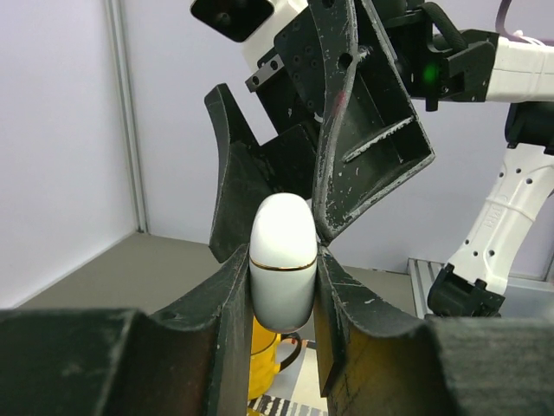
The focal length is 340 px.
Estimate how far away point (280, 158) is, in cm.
23.9
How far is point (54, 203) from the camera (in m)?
0.703
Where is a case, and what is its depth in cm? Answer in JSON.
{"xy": [281, 260], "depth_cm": 11.1}
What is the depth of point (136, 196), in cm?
93.1
